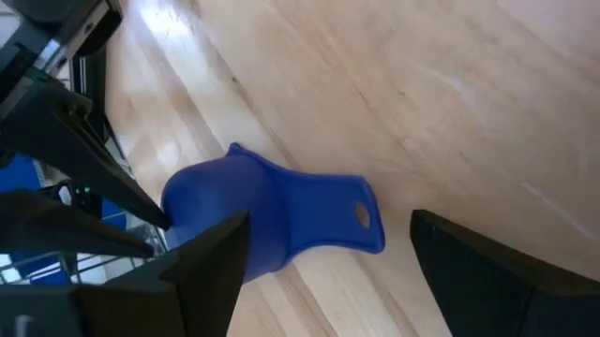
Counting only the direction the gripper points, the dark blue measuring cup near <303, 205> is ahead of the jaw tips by 2.7 cm.
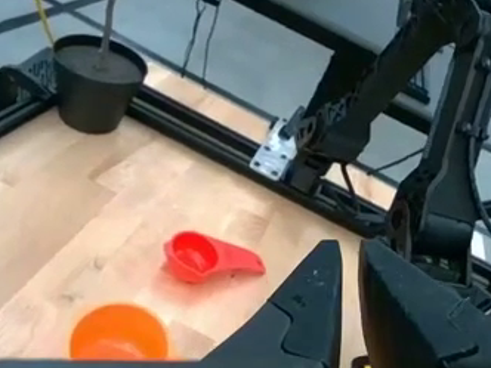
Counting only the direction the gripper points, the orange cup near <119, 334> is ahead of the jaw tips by 25.9 cm.
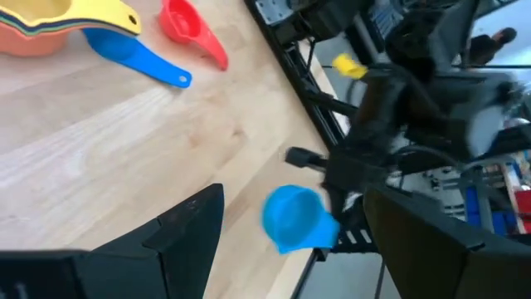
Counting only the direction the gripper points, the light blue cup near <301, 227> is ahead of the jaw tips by 13.8 cm.
